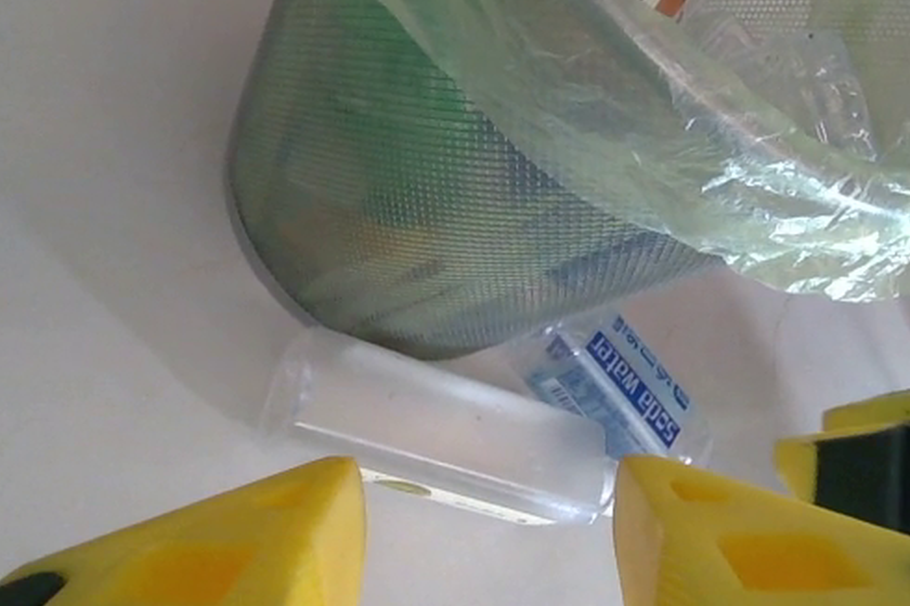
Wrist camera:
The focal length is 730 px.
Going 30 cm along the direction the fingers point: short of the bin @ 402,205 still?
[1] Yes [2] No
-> [2]
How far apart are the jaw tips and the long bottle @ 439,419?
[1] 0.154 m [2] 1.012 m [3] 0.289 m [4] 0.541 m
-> [3]
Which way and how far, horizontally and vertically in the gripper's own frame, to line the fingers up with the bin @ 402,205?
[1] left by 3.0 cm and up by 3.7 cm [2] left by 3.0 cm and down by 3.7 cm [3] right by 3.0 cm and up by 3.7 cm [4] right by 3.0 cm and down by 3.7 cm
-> [2]
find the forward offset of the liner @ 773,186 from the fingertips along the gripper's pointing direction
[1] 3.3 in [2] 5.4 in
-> [1]
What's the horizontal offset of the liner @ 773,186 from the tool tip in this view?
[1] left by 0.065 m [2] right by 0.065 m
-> [2]
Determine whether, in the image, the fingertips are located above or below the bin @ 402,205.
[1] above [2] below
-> [2]
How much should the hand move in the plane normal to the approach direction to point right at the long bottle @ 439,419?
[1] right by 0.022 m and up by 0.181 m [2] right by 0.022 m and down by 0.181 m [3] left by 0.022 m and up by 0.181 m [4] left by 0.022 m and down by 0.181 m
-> [4]
